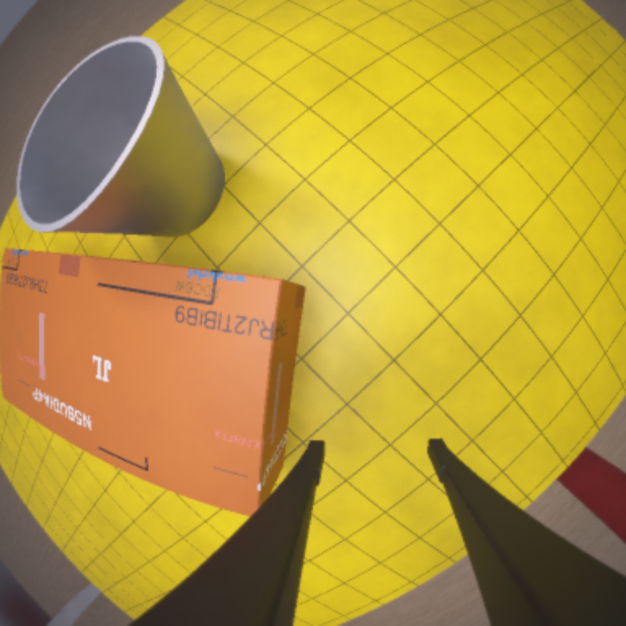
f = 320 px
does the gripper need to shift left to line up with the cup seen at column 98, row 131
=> Yes
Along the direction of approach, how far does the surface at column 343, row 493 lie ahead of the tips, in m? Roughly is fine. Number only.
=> 0.04
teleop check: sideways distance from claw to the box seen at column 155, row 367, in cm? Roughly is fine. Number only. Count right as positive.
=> -9
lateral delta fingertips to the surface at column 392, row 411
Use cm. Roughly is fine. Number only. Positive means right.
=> +1
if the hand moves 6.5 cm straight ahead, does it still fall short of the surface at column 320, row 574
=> No
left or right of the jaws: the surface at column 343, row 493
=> left
